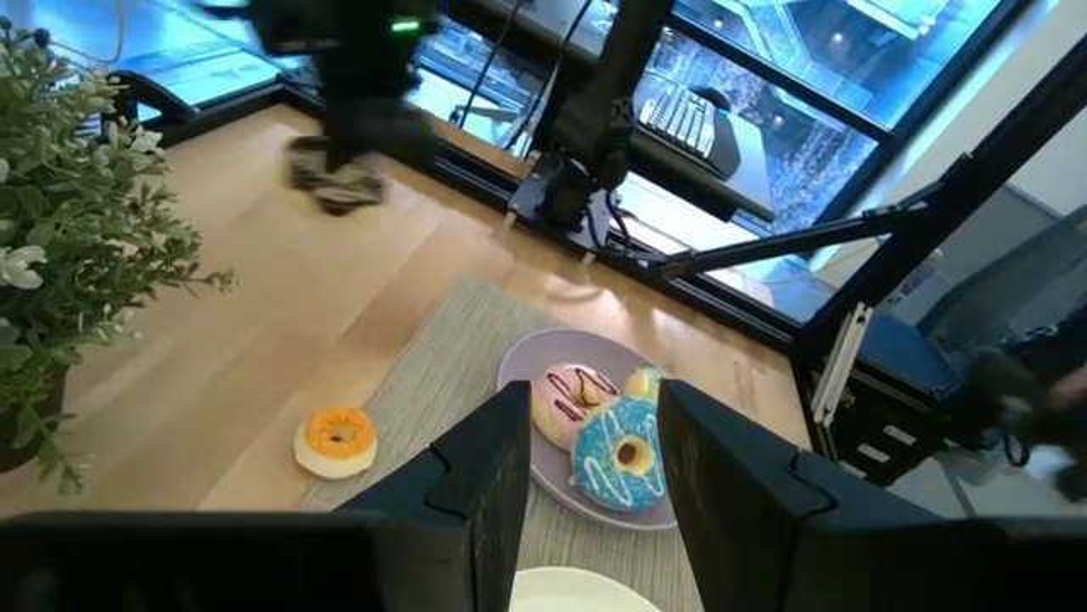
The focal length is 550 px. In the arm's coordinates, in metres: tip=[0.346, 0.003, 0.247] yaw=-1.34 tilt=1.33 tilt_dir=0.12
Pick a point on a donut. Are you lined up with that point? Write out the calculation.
Donut: at (617, 447)
Spot straight below the gripper: below the image
Error right in the image ≈ 0.135 m
Error up in the image ≈ 0.195 m
Image right, in the arm's axes = (cos(yaw), sin(yaw)) = (cos(-1.34), sin(-1.34)) = (0.229, -0.973)
Image up, in the arm's axes = (-sin(yaw), cos(yaw)) = (0.973, 0.229)
Move = error right · image right + error up · image up = 0.135 · (0.229, -0.973) + 0.195 · (0.973, 0.229) = (0.221, -0.087) m
New position = tip + move = (0.346, 0.003) + (0.221, -0.087) = (0.567, -0.084) m
Length of the move = √(0.221² + (-0.087)²) = 0.238 m
Lined up (within 0.02 m)? 0.238 ≥ 0.02, so no
